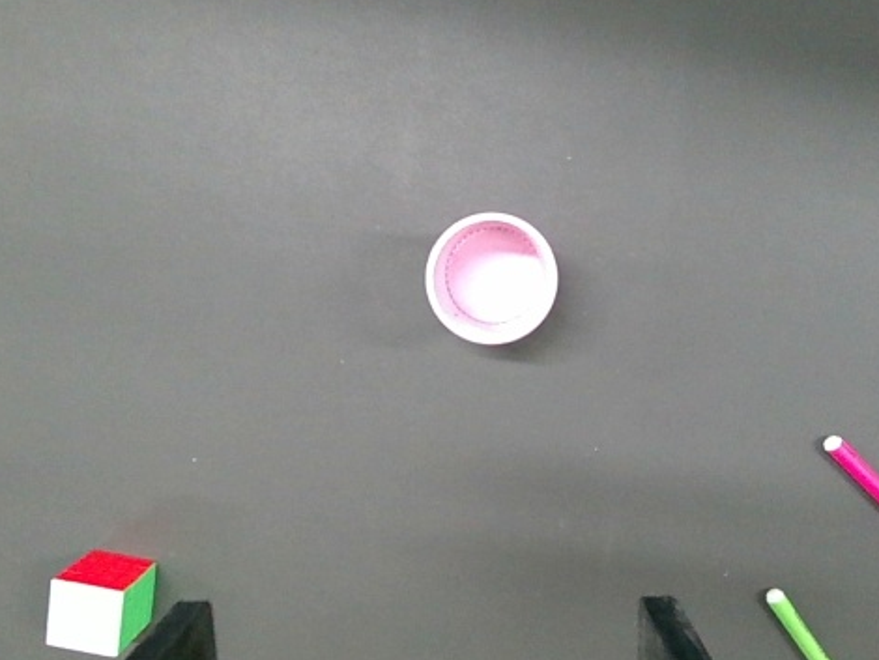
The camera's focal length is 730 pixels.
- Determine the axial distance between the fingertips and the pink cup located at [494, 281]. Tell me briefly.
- About 0.422m along the axis.
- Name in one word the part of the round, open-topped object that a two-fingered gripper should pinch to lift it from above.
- Rim
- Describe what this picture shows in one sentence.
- A round pink and white container sits on a plain grey surface, with a red, white and green block at the lower left, the ends of a pink stick and a green stick at the right, and dark gripper fingers at the bottom edge.
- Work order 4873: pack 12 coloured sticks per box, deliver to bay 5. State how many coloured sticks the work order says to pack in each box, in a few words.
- 12 sticks per box
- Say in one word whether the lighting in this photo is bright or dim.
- Bright
